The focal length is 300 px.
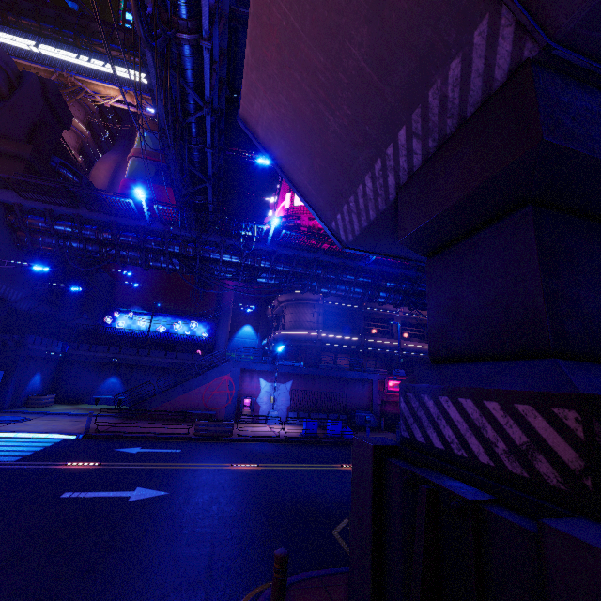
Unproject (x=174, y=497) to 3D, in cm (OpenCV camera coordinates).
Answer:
(-390, 608, 928)

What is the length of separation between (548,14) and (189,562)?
33.6 ft

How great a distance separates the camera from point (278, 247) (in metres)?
20.7

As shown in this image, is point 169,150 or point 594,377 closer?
point 594,377

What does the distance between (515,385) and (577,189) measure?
254cm

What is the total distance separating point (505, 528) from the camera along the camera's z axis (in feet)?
8.71

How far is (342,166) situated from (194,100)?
904cm

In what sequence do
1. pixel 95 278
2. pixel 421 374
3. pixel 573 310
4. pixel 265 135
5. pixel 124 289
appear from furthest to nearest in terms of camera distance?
pixel 124 289 > pixel 95 278 > pixel 265 135 > pixel 421 374 > pixel 573 310

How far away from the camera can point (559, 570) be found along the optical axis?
6.89ft

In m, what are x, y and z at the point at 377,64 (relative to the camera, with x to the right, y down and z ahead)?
(1.25, -3.85, 4.90)

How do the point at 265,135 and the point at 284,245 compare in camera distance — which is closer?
the point at 265,135

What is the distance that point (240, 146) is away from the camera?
69.1 feet

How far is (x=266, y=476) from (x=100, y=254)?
1708cm

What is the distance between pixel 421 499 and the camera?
11.1ft

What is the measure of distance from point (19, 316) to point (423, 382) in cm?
3086

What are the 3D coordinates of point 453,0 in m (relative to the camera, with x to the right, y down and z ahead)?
(1.90, -3.73, 3.74)

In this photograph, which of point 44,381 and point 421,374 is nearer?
point 421,374

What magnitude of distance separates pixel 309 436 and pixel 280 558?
16.0m

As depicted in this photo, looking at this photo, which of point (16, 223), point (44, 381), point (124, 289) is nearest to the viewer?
point (16, 223)

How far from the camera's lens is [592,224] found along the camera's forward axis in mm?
3912

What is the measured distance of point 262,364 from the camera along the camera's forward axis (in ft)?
82.6

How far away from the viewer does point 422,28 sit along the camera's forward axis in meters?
4.15

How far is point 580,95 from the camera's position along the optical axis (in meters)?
3.64
